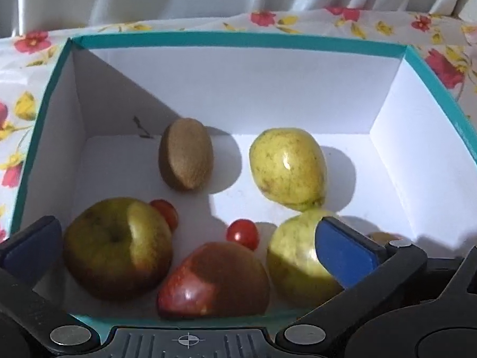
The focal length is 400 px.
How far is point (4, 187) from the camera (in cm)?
31.1
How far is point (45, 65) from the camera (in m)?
0.421
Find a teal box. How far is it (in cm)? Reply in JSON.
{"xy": [239, 39], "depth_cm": 29.6}
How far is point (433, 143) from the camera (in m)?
0.270
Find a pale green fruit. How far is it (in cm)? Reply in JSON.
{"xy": [292, 262], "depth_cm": 22.8}
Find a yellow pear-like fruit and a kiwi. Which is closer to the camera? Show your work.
Yellow pear-like fruit: pixel (287, 167), depth ≈ 27.3 cm
Kiwi: pixel (186, 153), depth ≈ 30.2 cm
Compare the depths: 27.3 < 30.2
Answer: yellow pear-like fruit
